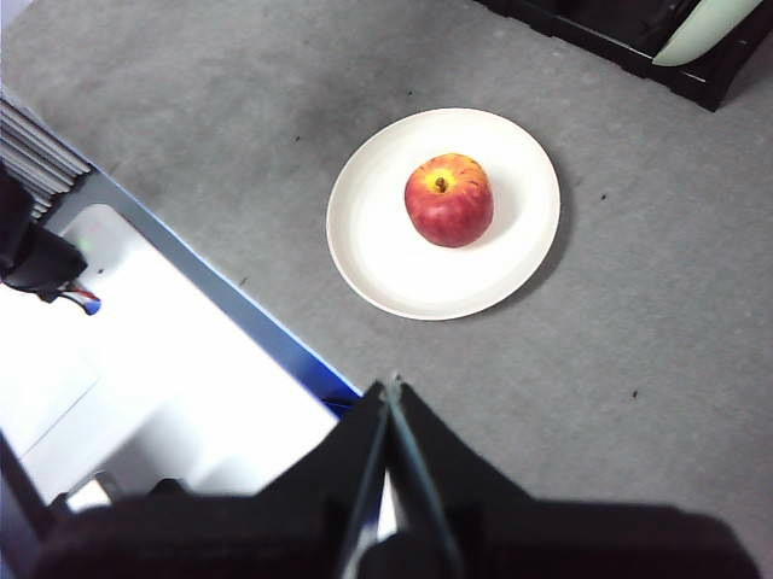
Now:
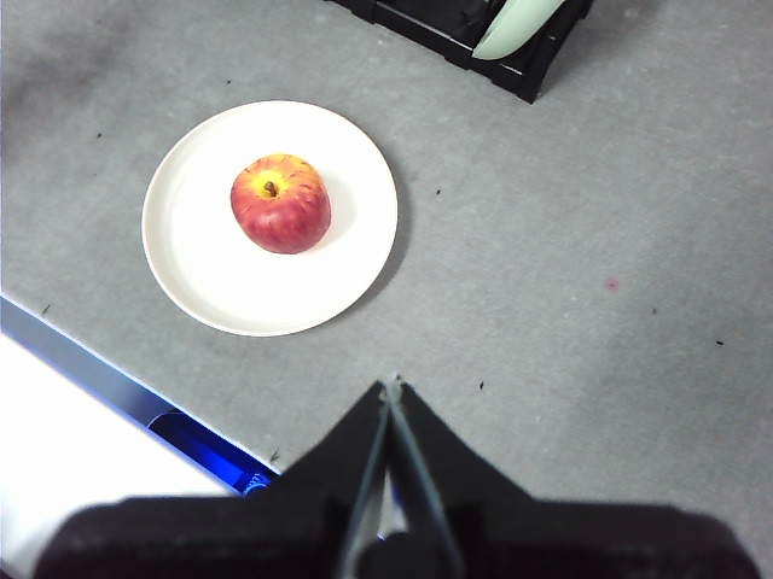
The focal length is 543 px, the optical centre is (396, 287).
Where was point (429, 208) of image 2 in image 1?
[592, 212]
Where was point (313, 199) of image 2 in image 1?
[479, 195]
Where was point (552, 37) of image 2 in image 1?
[743, 42]
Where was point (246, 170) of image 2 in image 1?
[421, 168]
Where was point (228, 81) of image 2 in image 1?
[410, 92]
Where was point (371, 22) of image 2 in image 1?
[548, 35]
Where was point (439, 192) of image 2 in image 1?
[604, 197]
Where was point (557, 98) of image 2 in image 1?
[743, 107]
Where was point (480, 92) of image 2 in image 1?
[657, 100]
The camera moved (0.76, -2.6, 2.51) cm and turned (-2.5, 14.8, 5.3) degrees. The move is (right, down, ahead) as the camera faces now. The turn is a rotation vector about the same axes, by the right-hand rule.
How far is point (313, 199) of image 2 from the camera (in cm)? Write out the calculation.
Match in image 1: (479, 195)
Lens distortion: small
Corrected for the turn = (479, 195) rotated by (2.5, -14.8, -5.3) degrees = (328, 170)
Parallax in y = 170 - 199 = -29 px
Pixels from centre = 170 - 287 = -117 px
Depth = (focal length × move down - pixels from centre × move ahead) / parallax = (543 × (-2.6) - (-117) × 2.51) / (-29) = (-1411.8 - (-293.67)) / (-29) = -1118.13 / (-29) = 38.6 cm
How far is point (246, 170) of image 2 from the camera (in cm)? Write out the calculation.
Match in image 1: (421, 168)
Lens distortion: small
Corrected for the turn = (421, 168) rotated by (2.5, -14.8, -5.3) degrees = (266, 144)
Parallax in y = 144 - 170 = -26 px
Pixels from centre = 144 - 287 = -143 px
Depth = (focal length × move down - pixels from centre × move ahead) / parallax = (543 × (-2.6) - (-143) × 2.51) / (-26) = (-1411.8 - (-358.93)) / (-26) = -1052.87 / (-26) = 40.5 cm
